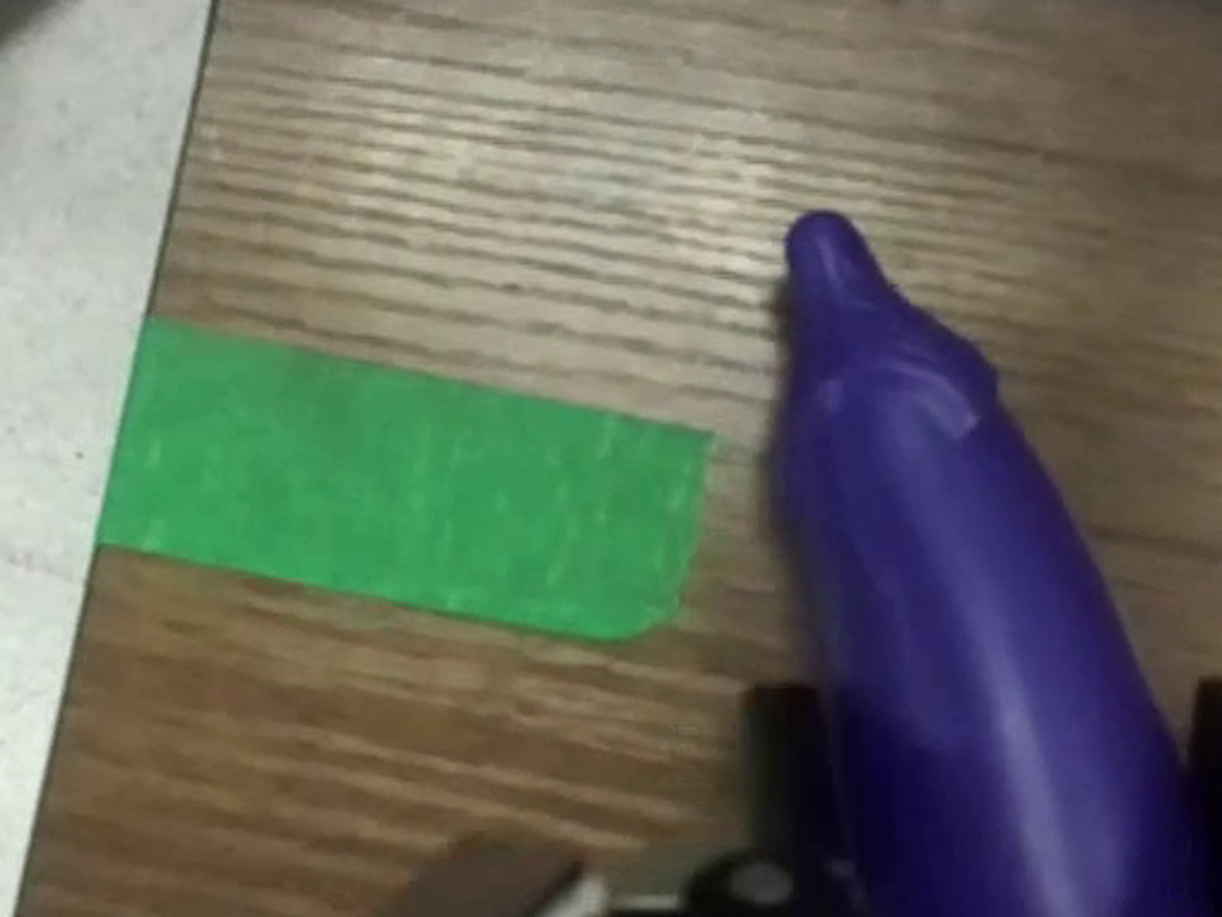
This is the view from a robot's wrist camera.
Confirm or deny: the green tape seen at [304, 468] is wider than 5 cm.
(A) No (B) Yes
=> A
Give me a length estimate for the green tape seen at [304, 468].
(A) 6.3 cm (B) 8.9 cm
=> A
